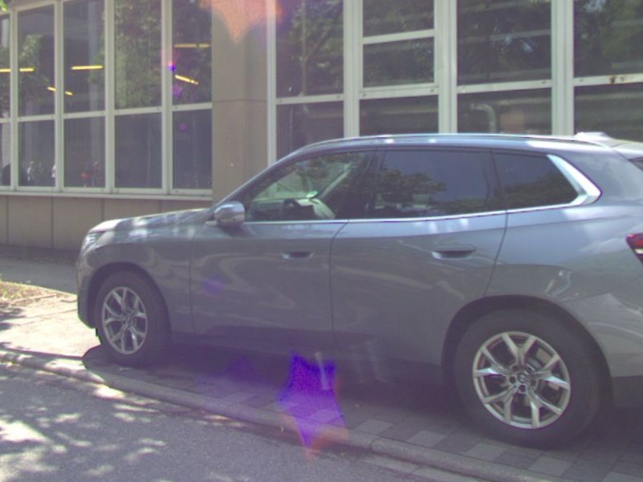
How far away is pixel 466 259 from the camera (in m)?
4.59

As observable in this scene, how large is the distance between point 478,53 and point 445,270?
4.93 meters

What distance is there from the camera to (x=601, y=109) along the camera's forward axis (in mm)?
8599

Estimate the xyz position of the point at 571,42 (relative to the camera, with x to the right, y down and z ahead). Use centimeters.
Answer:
(242, -192, 829)

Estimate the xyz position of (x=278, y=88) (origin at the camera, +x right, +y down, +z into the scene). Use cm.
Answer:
(-54, -190, 1017)

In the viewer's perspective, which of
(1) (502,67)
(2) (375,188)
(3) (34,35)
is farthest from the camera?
(3) (34,35)

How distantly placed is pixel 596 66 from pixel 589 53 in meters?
0.15

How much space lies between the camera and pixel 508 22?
8970mm

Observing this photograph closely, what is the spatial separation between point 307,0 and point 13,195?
5956 mm

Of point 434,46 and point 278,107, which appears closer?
point 434,46

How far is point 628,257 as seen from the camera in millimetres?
4287

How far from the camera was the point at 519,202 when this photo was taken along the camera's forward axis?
463cm

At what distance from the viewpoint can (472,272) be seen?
15.0ft

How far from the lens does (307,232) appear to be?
5120 millimetres

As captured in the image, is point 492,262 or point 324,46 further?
point 324,46

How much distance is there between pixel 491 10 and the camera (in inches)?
356

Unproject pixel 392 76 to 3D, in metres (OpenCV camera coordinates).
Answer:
(0.83, -1.91, 9.65)

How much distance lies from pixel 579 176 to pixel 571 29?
4.22m

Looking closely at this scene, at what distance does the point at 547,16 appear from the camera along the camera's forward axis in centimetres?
879

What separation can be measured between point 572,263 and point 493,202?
58 centimetres

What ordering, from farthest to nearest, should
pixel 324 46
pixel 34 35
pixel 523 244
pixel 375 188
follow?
pixel 34 35
pixel 324 46
pixel 375 188
pixel 523 244

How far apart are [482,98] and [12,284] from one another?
5863 millimetres

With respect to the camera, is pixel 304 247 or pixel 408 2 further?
pixel 408 2
